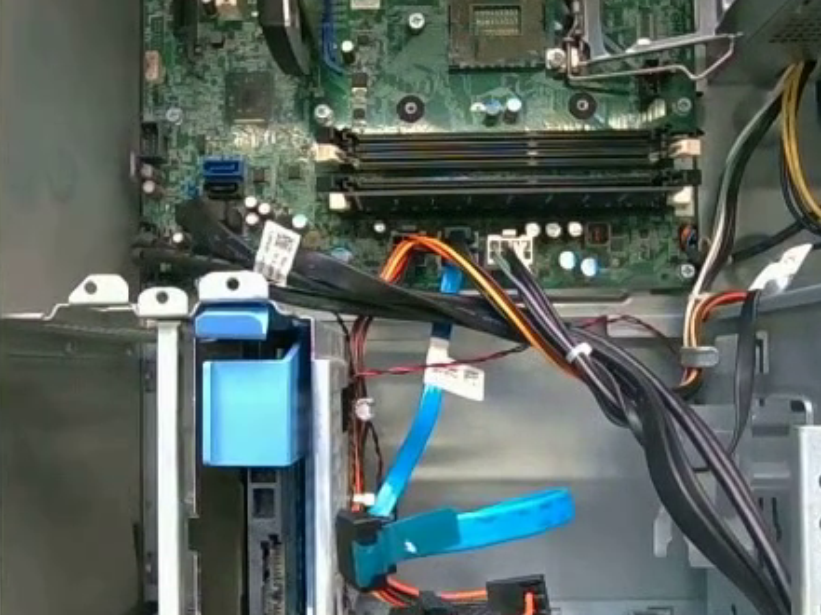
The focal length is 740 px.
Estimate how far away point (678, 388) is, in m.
0.29
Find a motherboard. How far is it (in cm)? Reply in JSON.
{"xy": [365, 77], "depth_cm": 32.2}
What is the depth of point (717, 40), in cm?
29.4
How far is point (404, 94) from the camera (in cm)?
32.3
